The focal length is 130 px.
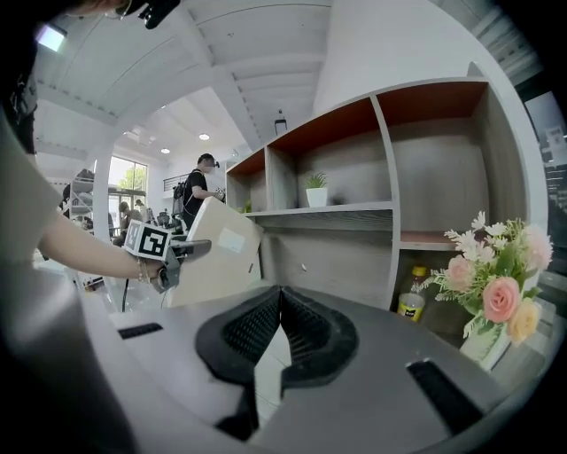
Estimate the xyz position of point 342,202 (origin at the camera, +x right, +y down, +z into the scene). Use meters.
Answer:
(0.173, -0.056, 0.369)

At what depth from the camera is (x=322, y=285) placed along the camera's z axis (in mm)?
433

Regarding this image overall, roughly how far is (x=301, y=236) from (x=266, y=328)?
0.40 meters

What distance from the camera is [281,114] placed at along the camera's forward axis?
6.753 ft

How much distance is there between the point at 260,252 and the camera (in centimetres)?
66.5

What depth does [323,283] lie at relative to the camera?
42.8cm

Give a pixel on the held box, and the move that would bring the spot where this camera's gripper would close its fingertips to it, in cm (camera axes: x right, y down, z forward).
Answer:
(217, 253), offset (-17.5, 3.4, 23.7)

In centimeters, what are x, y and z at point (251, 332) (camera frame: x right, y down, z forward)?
(-2.0, 6.9, 6.8)

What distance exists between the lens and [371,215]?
0.30 meters

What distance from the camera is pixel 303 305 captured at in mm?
79

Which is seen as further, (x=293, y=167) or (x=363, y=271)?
(x=293, y=167)

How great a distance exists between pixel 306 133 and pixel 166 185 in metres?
7.64

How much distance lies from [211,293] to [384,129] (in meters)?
0.54

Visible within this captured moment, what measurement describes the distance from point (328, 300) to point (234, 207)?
2.015ft

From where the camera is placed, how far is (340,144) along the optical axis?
1.146 feet

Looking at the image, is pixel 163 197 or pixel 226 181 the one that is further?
pixel 163 197

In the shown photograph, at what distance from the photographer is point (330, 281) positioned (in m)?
0.41

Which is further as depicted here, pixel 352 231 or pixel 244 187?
pixel 244 187
